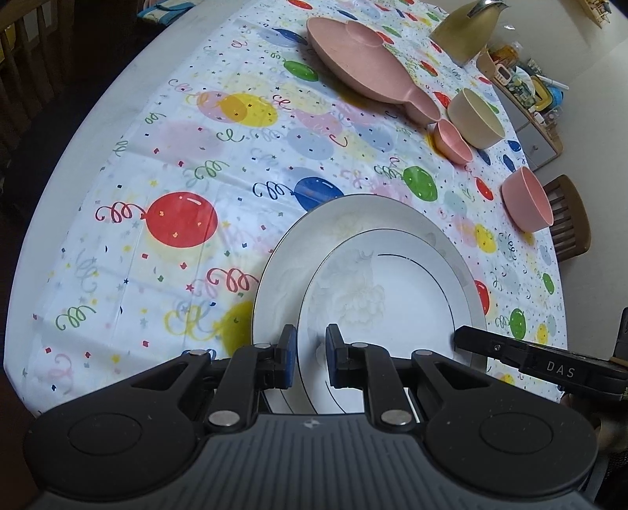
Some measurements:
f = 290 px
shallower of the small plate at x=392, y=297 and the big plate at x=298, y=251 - The big plate.
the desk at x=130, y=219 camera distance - 16.3 cm.
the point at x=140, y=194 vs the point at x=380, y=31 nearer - The point at x=140, y=194.
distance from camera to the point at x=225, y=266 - 18.2 cm.
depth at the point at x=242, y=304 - 17.9 cm.
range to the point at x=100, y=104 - 17.5 cm.
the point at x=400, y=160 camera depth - 30.0 cm.
